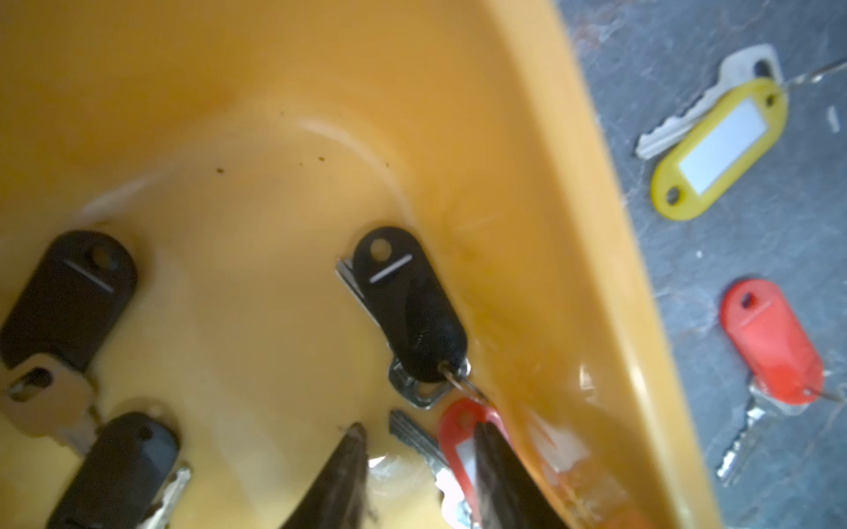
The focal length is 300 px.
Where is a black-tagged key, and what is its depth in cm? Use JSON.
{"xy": [407, 302], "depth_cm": 9.0}
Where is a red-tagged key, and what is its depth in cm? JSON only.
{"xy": [763, 327], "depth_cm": 10.5}
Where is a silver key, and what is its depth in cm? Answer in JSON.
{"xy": [769, 410], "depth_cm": 11.4}
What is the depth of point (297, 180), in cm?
8.7
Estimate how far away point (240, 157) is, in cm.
8.5
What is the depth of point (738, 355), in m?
0.110
